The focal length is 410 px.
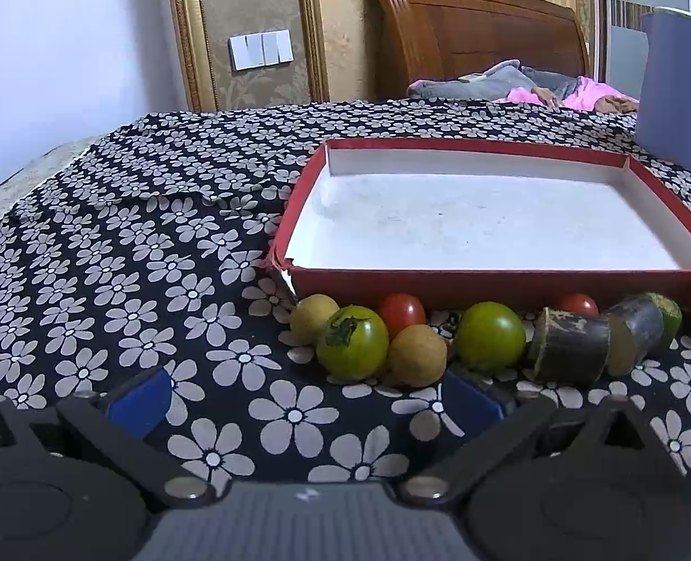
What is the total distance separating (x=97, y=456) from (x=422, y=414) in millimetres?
127

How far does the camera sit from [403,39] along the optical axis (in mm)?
1079

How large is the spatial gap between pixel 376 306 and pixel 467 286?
50 millimetres

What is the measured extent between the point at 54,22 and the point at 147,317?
87.2 cm

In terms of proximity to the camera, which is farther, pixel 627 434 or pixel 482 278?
pixel 482 278

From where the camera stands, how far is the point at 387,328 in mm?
190

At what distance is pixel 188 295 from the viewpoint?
0.246 metres

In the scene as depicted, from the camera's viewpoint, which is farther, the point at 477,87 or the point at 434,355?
the point at 477,87

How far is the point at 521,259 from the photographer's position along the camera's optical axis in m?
0.257

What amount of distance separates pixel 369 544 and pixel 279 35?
3.624ft

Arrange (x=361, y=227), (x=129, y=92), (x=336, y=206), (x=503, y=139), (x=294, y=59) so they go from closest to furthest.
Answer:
(x=361, y=227) < (x=336, y=206) < (x=503, y=139) < (x=129, y=92) < (x=294, y=59)

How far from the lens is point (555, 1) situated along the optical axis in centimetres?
177.1

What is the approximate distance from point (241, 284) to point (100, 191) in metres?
0.281

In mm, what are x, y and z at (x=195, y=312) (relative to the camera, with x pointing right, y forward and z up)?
(-89, 231, -19)

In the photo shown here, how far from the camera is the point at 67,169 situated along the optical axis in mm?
513

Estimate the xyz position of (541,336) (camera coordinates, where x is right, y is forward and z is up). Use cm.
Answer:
(9.0, 17.1, -2.6)

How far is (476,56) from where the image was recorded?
4.376 ft

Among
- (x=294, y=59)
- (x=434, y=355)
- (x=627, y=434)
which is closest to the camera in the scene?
(x=627, y=434)

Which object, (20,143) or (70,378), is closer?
(70,378)

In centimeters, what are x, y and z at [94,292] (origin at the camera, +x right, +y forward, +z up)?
(-17.6, 25.1, -1.0)

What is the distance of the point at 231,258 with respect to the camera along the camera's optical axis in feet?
0.885

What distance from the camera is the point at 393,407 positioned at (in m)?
0.166

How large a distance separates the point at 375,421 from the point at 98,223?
325 millimetres
